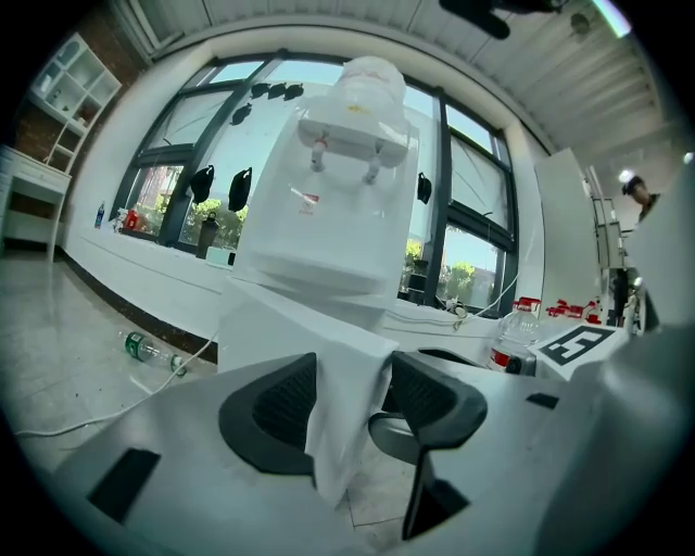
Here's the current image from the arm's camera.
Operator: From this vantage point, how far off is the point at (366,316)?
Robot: 314 mm
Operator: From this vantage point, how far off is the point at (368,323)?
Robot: 319 mm
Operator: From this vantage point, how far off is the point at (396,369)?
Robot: 88 mm
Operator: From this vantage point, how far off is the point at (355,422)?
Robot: 87 mm
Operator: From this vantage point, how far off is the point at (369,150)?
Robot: 297 mm
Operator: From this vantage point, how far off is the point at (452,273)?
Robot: 1069 mm
